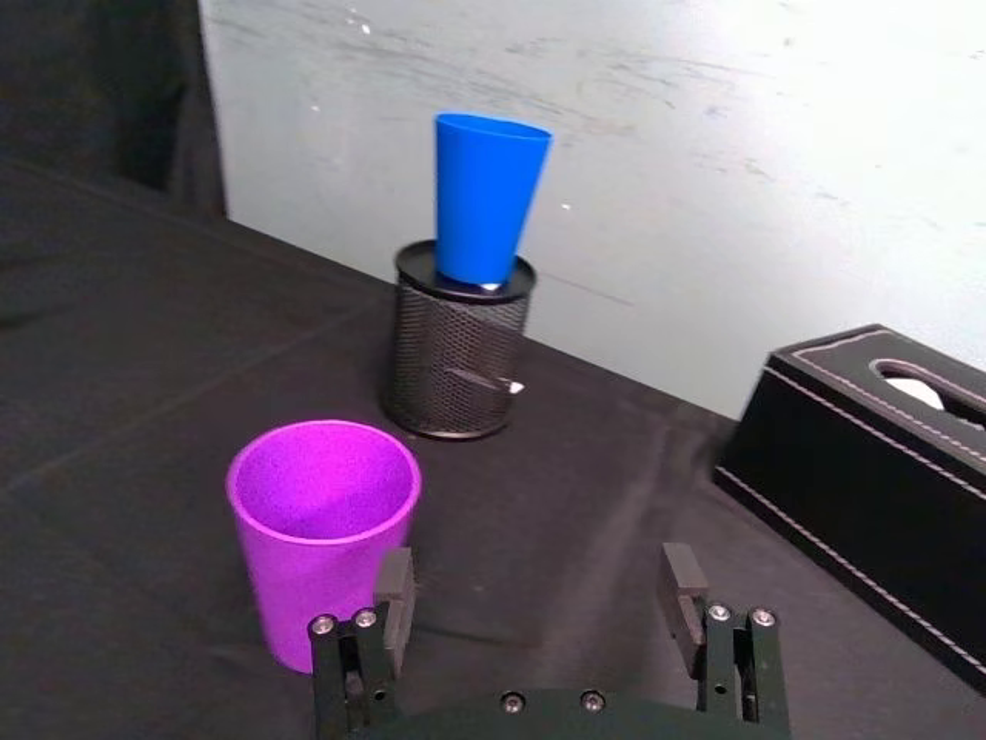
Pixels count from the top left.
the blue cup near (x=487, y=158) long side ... 92 millimeters
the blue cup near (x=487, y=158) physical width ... 51 millimeters
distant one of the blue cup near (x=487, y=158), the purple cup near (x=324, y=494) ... the blue cup
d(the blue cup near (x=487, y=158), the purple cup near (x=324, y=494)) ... 176 millimeters
